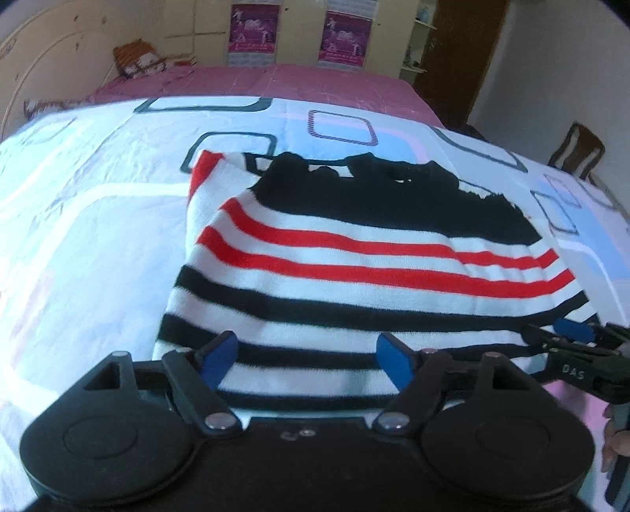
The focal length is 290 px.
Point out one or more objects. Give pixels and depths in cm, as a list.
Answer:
- bed (79, 221): 22.9 cm

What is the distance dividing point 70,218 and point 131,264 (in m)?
0.12

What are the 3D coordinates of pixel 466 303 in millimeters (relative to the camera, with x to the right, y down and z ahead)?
(130, 30, 213)

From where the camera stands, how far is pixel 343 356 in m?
0.18

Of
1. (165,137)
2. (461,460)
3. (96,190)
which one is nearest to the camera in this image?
(461,460)

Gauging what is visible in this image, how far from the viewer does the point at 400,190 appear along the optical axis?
1.041 ft

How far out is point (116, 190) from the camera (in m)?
0.26

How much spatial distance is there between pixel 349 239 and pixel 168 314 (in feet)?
0.49

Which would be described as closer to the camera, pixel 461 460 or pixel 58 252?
pixel 461 460

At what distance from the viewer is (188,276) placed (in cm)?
17.6

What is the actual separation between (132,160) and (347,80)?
155.4 centimetres

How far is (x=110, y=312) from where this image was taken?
0.18 m

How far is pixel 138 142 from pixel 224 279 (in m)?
0.29

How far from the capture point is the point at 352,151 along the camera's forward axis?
374 millimetres

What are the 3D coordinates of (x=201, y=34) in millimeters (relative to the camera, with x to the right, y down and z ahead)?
(-861, -1899, 1702)

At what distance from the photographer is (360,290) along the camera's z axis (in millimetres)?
206

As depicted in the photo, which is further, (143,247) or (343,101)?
(343,101)

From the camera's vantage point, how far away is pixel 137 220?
0.794 feet
